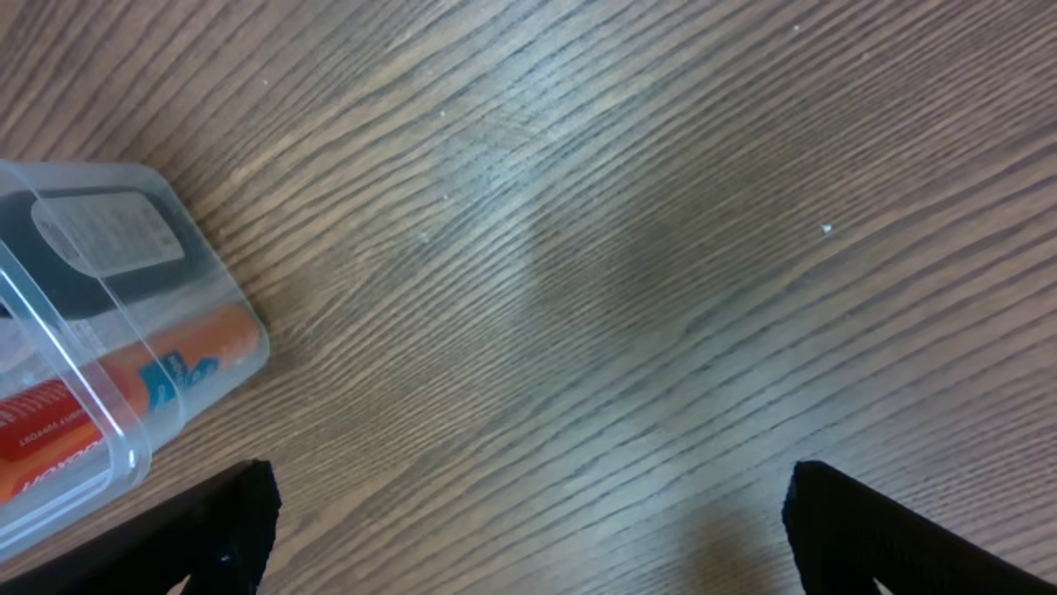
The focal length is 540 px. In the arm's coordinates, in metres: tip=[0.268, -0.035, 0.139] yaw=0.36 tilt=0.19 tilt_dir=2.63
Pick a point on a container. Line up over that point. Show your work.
Container: pixel (134, 337)
Spot straight below the gripper: (567, 281)
Error right in the image ~ -0.159 m
Error up in the image ~ -0.012 m
Image right, in the arm's axes = (cos(yaw), sin(yaw)) = (cos(0.36), sin(0.36)) = (0.936, 0.352)
Image up, in the arm's axes = (-sin(yaw), cos(yaw)) = (-0.352, 0.936)
Move = error right * image right + error up * image up = -0.159 * (0.936, 0.352) + (-0.012) * (-0.352, 0.936) = (-0.145, -0.067) m
Goal = tip + move = (0.268, -0.035) + (-0.145, -0.067) = (0.123, -0.102) m
Length of the move = sqrt((-0.145)**2 + (-0.067)**2) = 0.160 m
Already lined up (within 0.02 m)? 0.160 >= 0.02, so no
